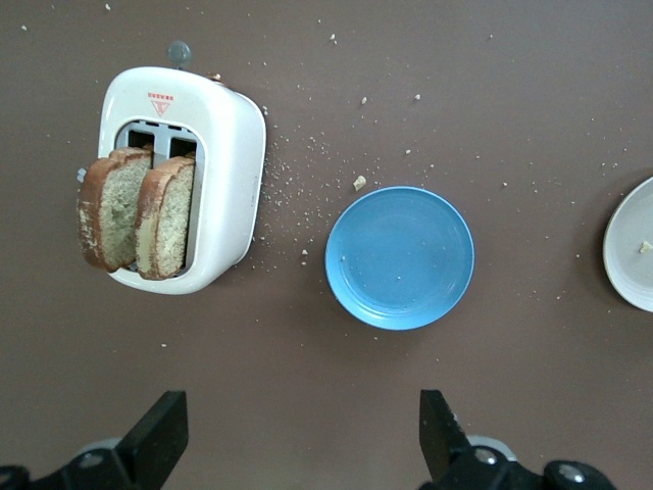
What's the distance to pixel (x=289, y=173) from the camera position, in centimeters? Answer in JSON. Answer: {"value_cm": 53.1}
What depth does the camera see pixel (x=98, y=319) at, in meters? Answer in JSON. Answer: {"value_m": 0.590}
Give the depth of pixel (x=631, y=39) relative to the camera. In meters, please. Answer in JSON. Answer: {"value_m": 0.477}
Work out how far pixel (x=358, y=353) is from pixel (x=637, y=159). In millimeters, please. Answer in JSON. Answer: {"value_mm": 453}
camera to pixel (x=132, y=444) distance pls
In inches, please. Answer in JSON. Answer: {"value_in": 4.5}
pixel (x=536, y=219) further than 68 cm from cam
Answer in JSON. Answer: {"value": false}
